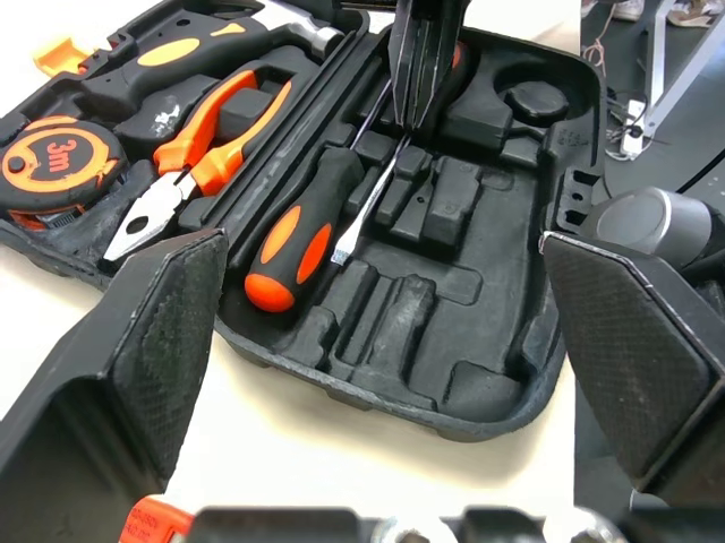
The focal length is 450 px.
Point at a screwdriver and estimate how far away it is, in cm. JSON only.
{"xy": [64, 161], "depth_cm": 20.9}
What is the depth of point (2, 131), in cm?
21.8
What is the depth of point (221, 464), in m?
0.180
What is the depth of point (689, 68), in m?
1.128
